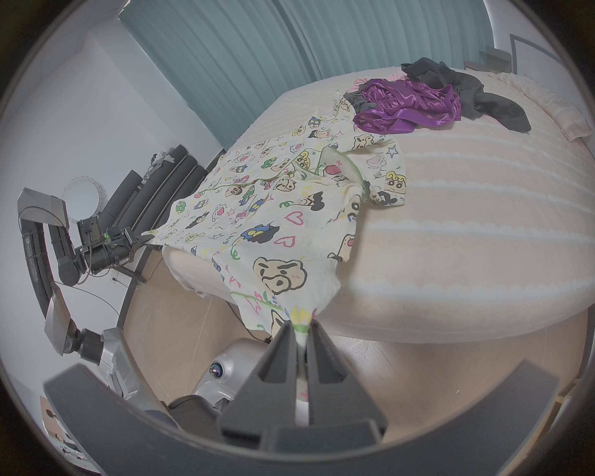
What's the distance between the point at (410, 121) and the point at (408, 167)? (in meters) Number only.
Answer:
0.147
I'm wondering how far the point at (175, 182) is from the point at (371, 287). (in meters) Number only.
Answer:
2.152
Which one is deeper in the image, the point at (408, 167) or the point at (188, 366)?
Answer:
point at (188, 366)
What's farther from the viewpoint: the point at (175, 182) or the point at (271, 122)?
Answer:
point at (175, 182)
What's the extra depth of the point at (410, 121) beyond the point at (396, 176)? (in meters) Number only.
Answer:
0.042
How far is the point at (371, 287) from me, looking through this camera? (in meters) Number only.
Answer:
0.161
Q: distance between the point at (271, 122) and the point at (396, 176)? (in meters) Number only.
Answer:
0.646
